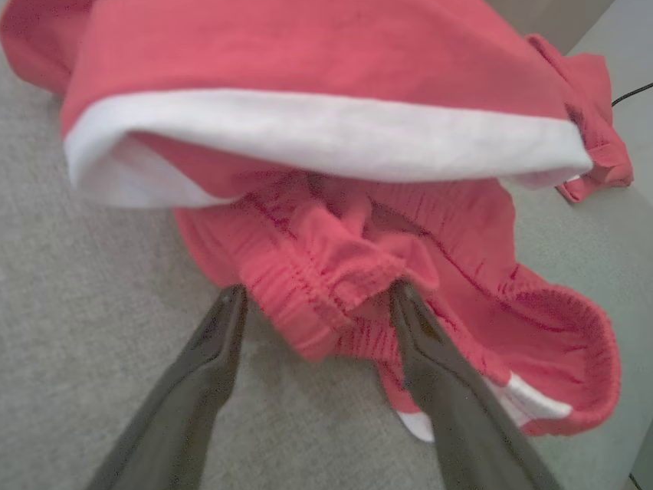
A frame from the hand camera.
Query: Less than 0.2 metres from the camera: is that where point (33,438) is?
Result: yes
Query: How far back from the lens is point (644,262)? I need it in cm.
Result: Estimated at 34.8 centimetres.
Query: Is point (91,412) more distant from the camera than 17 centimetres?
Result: no
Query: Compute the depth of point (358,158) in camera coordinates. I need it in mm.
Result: Estimated at 92 millimetres.
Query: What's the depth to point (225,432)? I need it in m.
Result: About 0.110 metres from the camera.
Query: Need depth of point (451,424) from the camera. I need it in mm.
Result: Point (451,424) sits about 70 millimetres away.
